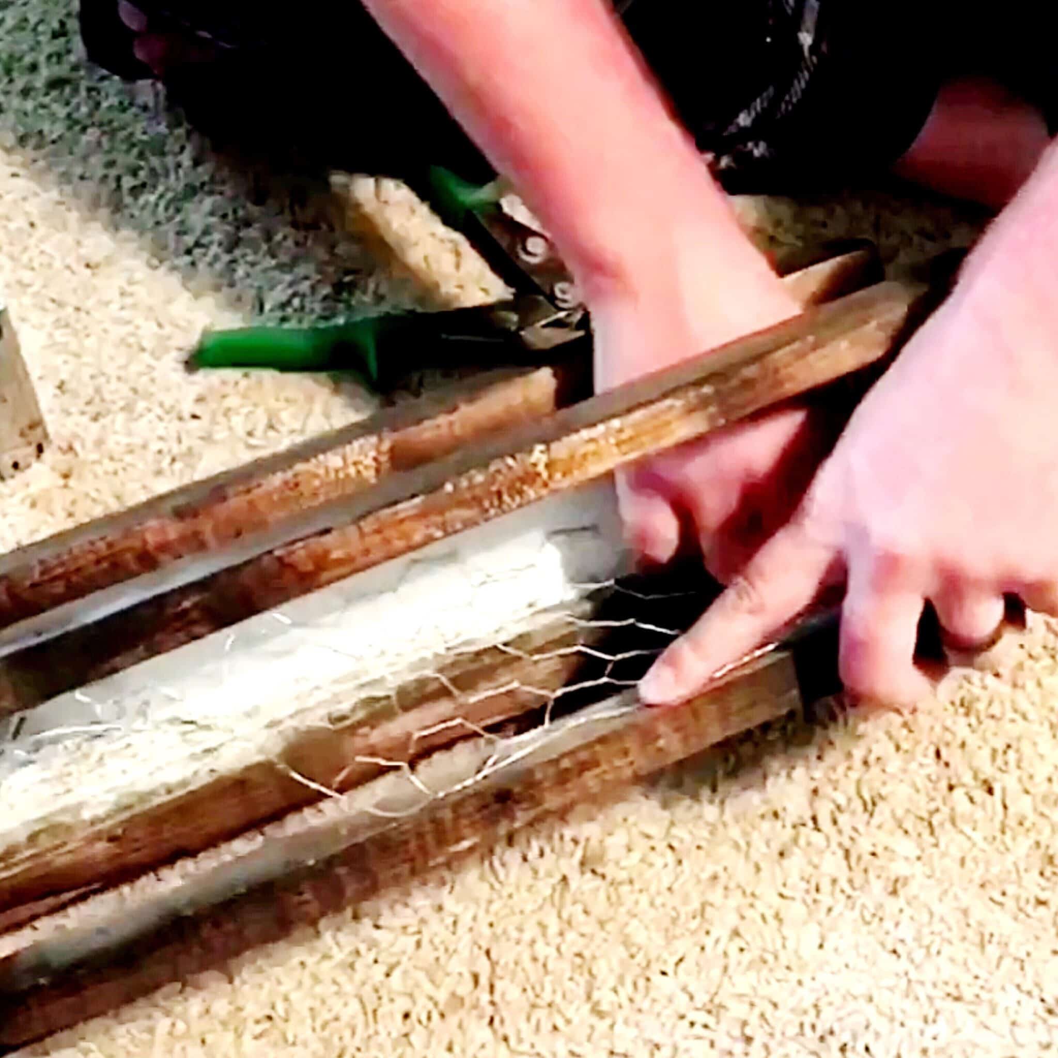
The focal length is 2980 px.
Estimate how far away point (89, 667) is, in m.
1.074
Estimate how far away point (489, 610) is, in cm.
119.6
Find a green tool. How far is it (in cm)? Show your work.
Location: (432, 332)
Edge pixels: (187, 367), (565, 272)
Size in the image = √((565 - 187)² + (367 - 272)²) = 390 px
True size ≈ 17.5 cm
Distance = focal length · true size / size in the image = 2980 · 17.5 / 390 = 133.7 cm
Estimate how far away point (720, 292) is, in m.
1.174
